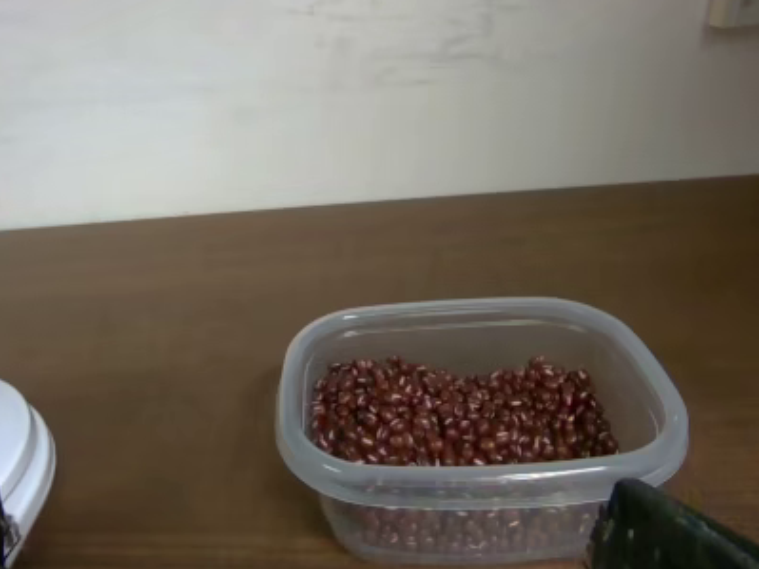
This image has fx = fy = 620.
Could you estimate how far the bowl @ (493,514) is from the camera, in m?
0.235

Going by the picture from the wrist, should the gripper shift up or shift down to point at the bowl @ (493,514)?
down

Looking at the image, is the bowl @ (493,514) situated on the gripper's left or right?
right

